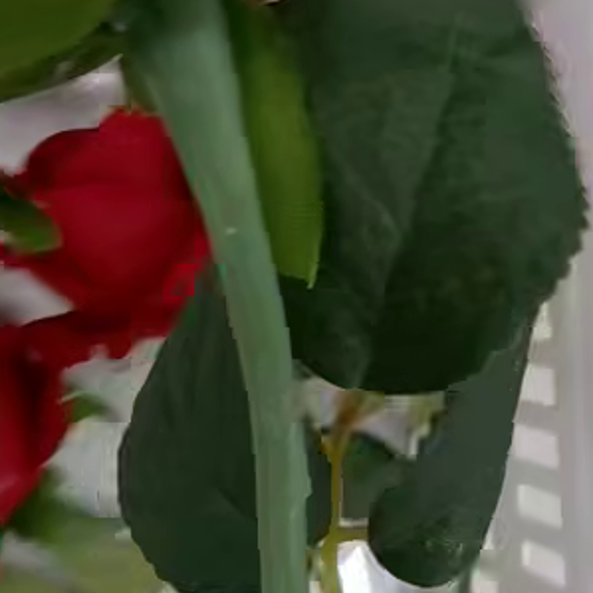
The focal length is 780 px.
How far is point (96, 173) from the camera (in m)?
0.201
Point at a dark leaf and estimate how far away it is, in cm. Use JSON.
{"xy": [451, 179], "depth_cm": 6.7}
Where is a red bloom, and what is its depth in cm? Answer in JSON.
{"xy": [129, 233], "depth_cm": 20.3}
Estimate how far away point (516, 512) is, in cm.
32.8
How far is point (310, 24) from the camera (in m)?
0.067
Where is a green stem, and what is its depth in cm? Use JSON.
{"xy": [179, 42], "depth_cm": 6.1}
